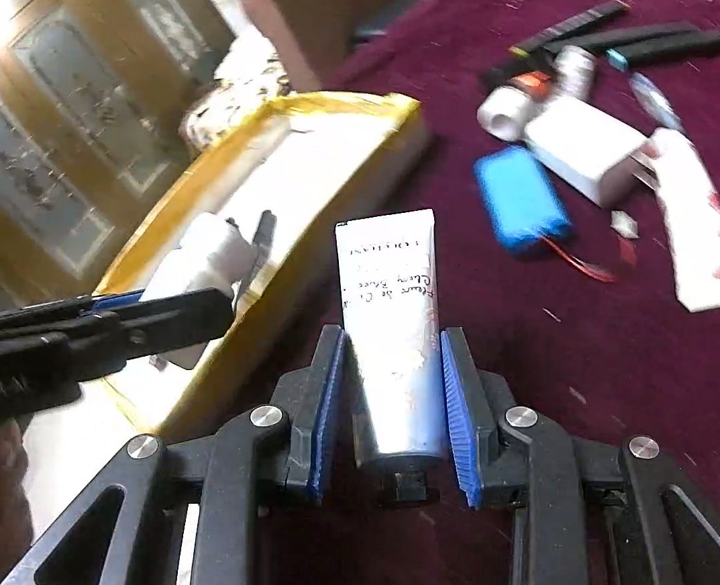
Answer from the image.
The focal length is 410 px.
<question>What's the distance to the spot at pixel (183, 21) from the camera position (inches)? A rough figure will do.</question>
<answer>96 inches</answer>
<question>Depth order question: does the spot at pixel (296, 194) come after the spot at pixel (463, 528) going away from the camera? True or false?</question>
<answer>true</answer>
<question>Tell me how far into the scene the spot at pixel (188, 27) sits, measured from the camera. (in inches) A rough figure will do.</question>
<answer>98 inches</answer>
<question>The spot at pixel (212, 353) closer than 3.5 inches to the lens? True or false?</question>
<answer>false</answer>
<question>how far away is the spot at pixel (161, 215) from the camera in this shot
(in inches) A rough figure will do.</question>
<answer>13 inches</answer>
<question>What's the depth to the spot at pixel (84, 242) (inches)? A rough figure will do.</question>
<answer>98 inches</answer>
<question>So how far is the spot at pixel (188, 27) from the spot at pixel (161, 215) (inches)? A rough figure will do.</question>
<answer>122 inches</answer>
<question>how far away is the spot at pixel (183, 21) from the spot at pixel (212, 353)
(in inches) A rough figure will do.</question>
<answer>129 inches</answer>
